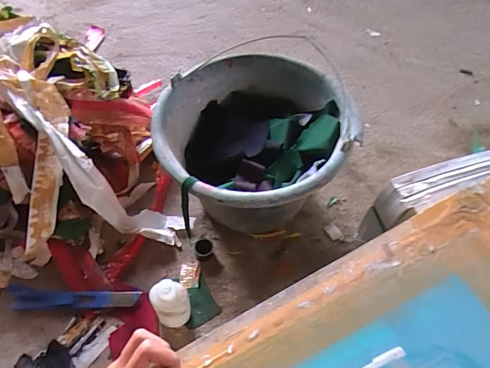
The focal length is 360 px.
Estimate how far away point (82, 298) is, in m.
0.45
